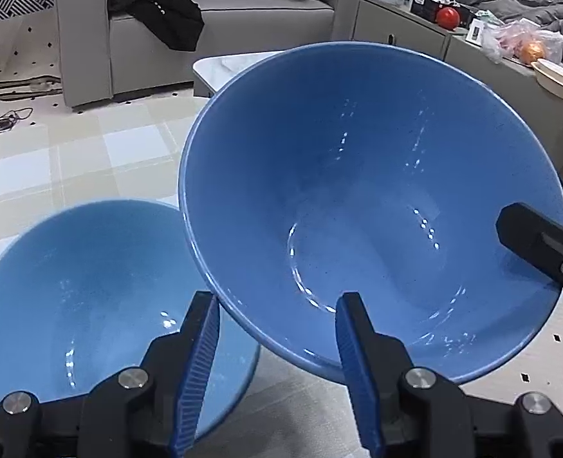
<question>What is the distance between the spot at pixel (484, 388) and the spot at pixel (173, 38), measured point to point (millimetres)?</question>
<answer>1918 millimeters</answer>
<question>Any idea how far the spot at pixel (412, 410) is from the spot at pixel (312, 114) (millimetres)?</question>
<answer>182 millimeters</answer>
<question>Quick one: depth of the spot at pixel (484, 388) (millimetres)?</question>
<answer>388 millimeters</answer>
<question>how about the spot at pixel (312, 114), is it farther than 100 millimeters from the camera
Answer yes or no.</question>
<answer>yes</answer>
